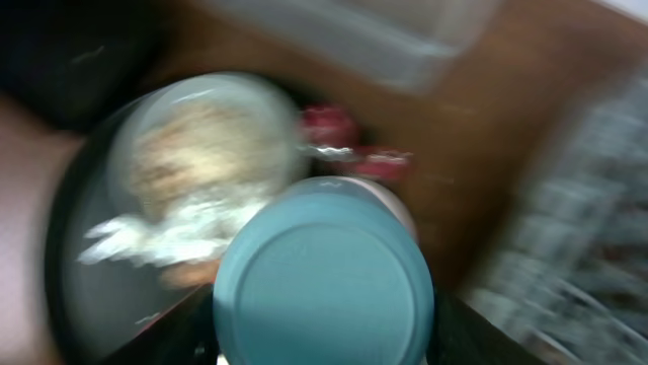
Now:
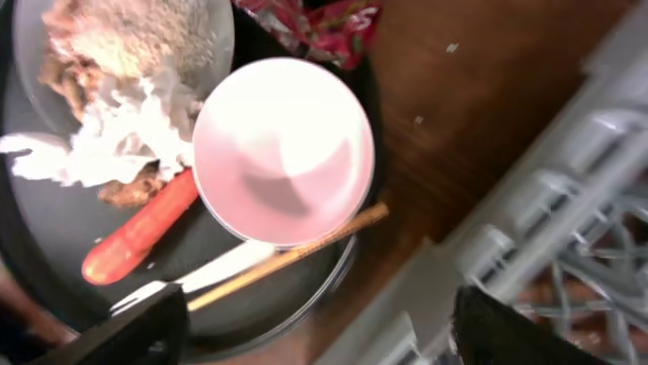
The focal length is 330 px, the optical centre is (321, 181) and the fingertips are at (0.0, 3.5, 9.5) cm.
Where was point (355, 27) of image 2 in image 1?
[397, 163]
